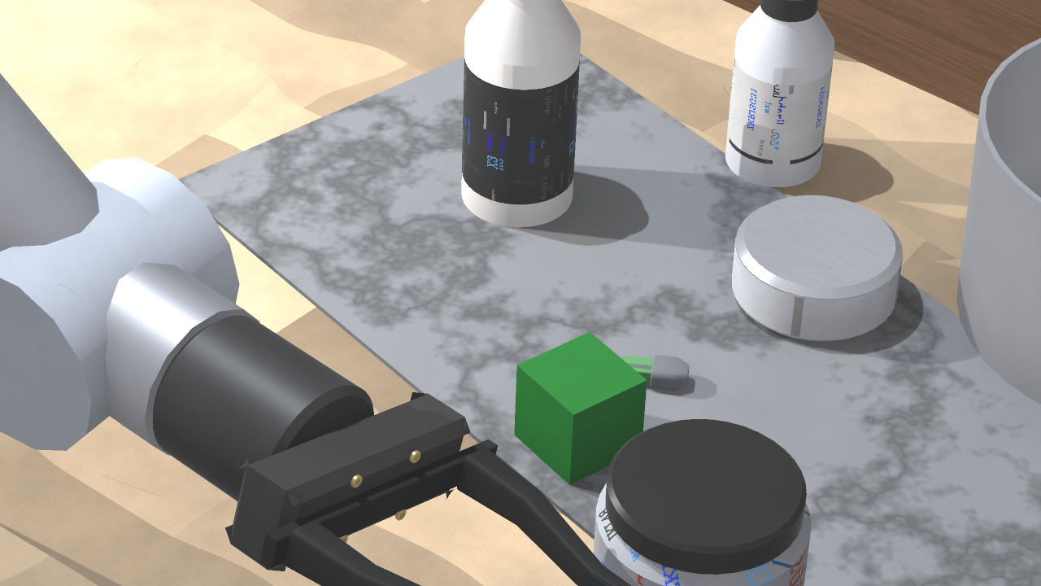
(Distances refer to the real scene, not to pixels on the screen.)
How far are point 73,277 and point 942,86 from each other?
2301 millimetres

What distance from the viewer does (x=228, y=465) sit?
3.692 ft

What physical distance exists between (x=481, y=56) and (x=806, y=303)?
0.21m

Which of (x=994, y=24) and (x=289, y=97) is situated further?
(x=994, y=24)

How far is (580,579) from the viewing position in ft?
3.64

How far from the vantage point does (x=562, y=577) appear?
135.0 cm

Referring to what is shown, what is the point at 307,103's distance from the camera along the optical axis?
164.0 cm

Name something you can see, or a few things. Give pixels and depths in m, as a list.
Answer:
- block (578, 406): 1.373 m
- can (816, 268): 1.475 m

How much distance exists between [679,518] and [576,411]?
20.2cm

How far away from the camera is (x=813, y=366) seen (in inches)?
57.87

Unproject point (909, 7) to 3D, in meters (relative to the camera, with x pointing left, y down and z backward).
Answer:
(-0.459, -0.337, -3.475)

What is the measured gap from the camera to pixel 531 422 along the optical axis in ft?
4.61

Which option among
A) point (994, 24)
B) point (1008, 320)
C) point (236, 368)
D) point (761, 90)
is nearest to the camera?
point (236, 368)

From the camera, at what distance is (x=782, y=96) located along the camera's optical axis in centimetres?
155.0

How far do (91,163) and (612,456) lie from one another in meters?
0.36

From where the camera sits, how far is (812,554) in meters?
1.36

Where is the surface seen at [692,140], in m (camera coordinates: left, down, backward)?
(-0.095, -0.084, -1.619)

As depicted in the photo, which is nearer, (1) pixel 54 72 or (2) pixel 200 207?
(2) pixel 200 207
